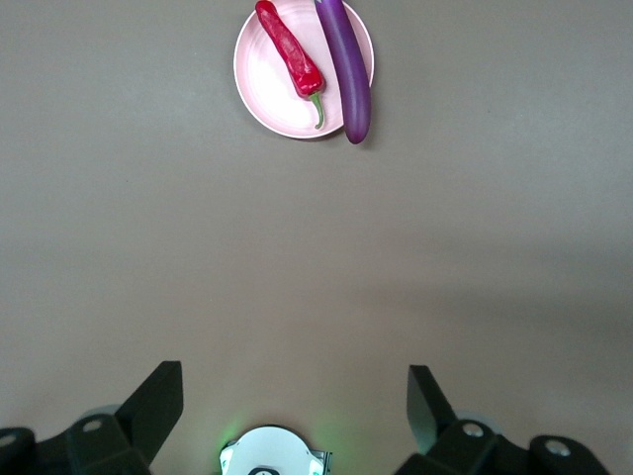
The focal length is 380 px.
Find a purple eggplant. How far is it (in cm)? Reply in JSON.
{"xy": [343, 47], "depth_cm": 49.5}
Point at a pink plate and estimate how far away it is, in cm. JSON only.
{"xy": [262, 79], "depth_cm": 56.3}
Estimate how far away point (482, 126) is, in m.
0.567
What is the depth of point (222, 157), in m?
0.595
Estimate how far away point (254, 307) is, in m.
0.643
